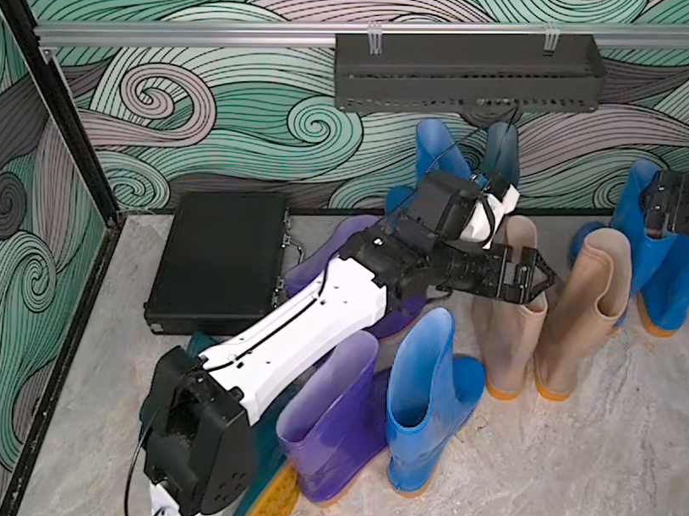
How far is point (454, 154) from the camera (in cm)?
95.3
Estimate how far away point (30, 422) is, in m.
0.993
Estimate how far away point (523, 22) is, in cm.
97.6
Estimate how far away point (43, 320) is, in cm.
104.4
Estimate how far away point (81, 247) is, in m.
1.176
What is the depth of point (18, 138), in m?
0.971
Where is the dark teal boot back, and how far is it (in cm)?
(501, 162), 103.6 cm
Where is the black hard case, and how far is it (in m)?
(225, 254), 1.098 m
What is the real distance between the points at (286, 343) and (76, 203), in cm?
80.8
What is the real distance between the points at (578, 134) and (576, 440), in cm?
56.0
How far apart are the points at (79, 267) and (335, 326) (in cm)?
79.2
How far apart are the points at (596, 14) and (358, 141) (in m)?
0.456
